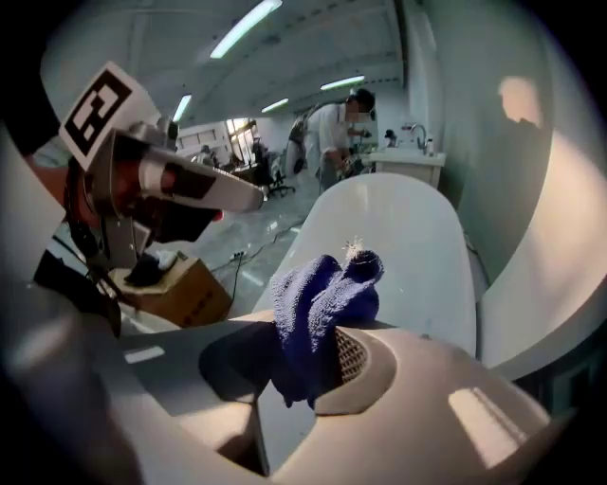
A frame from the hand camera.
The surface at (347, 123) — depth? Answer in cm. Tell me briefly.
Looks like 100.8 centimetres.

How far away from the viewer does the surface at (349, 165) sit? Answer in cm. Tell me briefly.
The camera is 112.3 centimetres from the surface at (349, 165).

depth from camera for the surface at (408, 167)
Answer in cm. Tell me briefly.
Depth: 77.4 centimetres.

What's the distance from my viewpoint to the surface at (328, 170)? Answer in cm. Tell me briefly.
121.1 centimetres, roughly.

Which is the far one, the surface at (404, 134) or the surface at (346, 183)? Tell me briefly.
That would be the surface at (404, 134).

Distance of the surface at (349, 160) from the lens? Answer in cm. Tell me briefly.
112.5 centimetres.

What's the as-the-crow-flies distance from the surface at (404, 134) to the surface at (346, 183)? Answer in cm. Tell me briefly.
The distance is about 221.5 centimetres.

